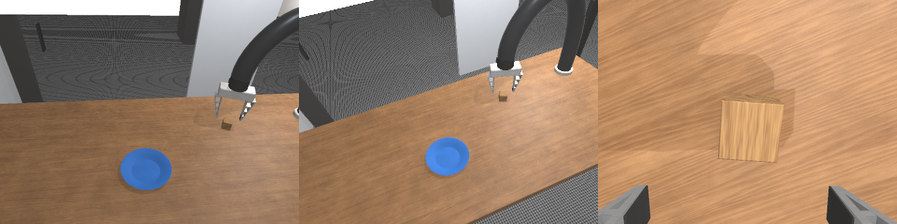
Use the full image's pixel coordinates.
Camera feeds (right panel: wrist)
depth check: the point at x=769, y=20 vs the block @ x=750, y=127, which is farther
the point at x=769, y=20
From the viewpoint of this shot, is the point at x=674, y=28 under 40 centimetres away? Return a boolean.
true
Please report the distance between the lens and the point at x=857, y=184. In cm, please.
20.2 centimetres
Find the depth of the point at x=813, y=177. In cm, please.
19.9 centimetres
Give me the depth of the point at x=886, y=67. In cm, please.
18.3 centimetres
